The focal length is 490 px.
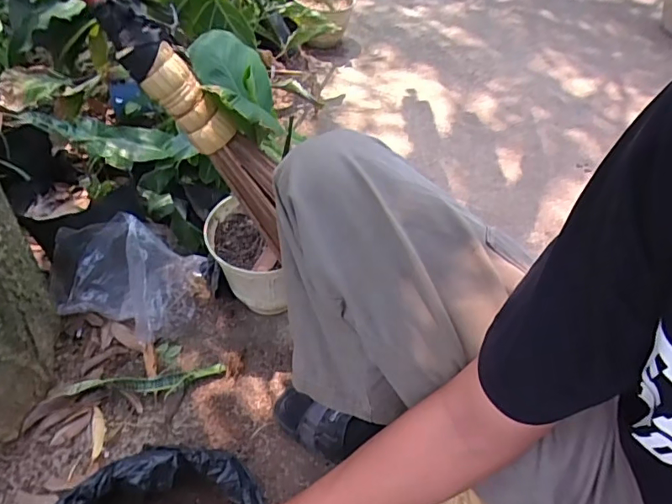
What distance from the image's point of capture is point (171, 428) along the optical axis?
0.755 metres

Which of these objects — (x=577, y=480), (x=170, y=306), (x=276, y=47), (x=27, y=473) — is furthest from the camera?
(x=276, y=47)

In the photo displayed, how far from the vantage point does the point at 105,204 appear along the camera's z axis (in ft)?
2.656

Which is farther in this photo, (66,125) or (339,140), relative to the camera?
(66,125)

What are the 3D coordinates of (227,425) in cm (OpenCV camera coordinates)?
(-17.0, 27.1, 76.2)

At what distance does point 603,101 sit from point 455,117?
0.536m

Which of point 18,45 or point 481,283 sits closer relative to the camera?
point 481,283

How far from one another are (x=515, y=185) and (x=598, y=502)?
2.997 ft

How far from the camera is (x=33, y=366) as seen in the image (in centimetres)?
71.5

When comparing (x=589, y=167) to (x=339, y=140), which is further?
(x=589, y=167)

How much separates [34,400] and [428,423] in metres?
0.631

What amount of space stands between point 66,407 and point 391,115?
102.3cm

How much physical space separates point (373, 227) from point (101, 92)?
107.7 cm

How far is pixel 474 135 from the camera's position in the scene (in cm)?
133.4

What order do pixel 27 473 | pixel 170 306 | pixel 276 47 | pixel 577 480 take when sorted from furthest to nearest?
pixel 276 47 → pixel 170 306 → pixel 27 473 → pixel 577 480

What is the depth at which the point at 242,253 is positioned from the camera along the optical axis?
2.654 feet

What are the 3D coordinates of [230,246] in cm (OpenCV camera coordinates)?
(-17.5, -0.8, 80.6)

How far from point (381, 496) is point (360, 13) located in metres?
1.576

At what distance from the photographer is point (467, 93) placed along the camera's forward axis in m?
1.510

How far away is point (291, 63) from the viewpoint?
1.366 meters

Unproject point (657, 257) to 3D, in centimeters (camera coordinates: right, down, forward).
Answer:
(17.4, 0.3, 26.7)

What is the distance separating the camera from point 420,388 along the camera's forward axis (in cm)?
46.3

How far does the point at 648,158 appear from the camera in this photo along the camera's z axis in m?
0.255
